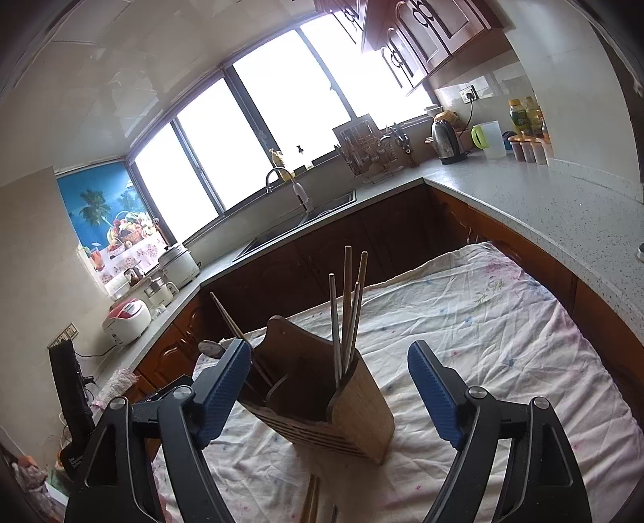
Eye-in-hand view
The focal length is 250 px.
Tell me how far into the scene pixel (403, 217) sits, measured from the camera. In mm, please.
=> 1133
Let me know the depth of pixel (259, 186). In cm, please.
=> 188
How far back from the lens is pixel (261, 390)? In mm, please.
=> 263
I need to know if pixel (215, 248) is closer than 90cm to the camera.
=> no
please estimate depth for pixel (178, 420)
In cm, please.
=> 6
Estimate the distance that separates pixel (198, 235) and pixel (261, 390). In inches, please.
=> 82
